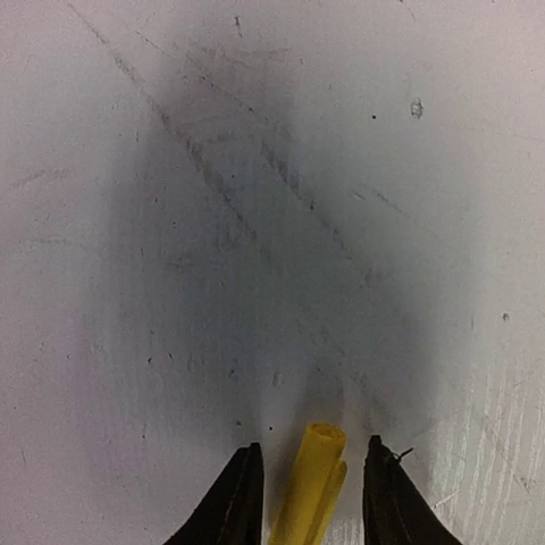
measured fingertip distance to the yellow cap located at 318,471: 0.3 cm
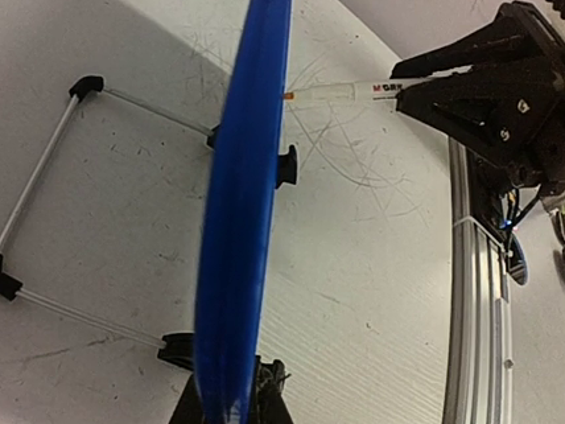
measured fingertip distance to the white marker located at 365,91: 16.5 cm
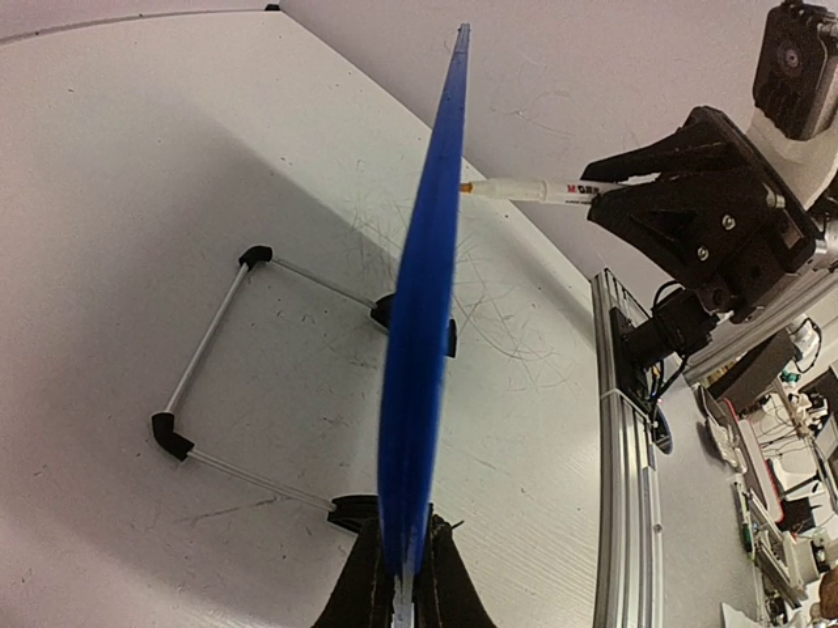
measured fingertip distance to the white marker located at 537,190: 12.6 cm
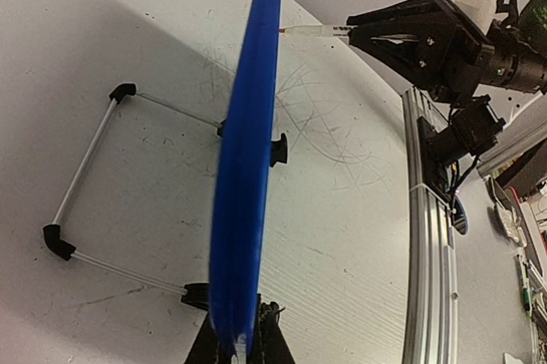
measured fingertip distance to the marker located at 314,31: 22.9 cm
